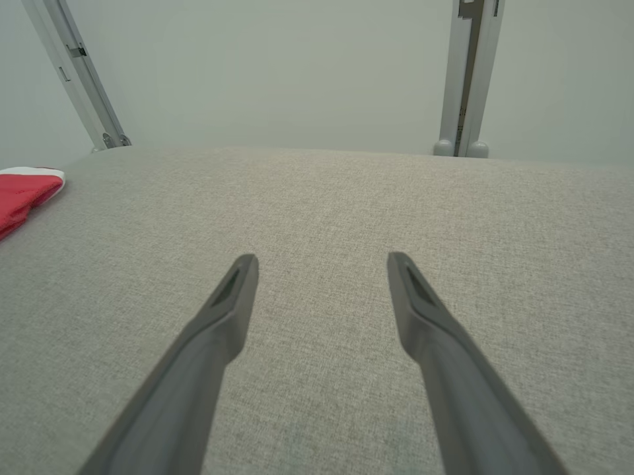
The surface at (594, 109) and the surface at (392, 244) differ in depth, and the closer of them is the surface at (392, 244).
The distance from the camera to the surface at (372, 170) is 0.37 meters.
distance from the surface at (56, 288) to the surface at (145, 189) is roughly 0.16 meters
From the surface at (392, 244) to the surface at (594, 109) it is 0.60 meters.
